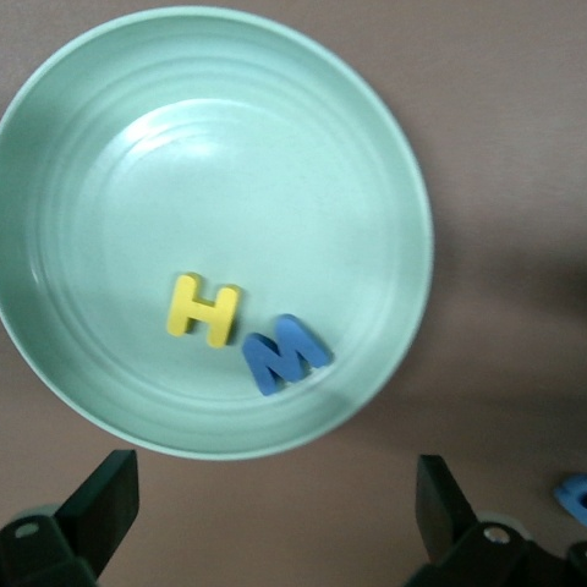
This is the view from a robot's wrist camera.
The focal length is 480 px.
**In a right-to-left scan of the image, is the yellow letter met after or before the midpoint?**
after

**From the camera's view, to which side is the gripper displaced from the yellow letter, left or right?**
right

